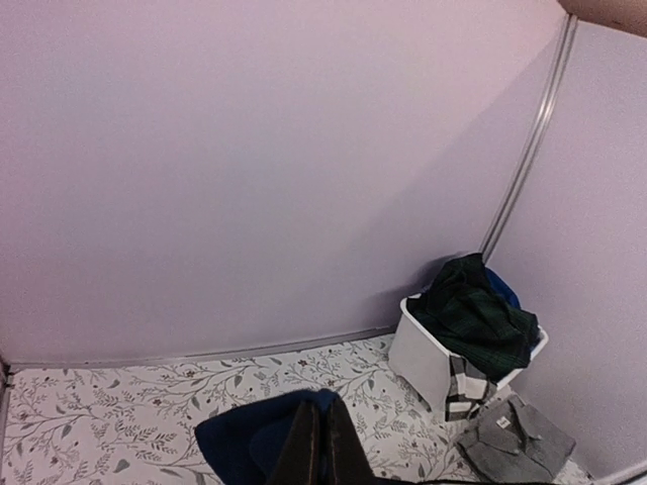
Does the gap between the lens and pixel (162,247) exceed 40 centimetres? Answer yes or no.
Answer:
Yes.
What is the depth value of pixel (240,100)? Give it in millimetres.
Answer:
447 millimetres.
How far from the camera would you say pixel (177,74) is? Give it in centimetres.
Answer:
39.0 centimetres.
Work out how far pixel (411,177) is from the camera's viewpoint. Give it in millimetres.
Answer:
658 millimetres.
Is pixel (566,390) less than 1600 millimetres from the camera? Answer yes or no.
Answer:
Yes.
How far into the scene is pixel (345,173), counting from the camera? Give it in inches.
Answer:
23.1 inches.
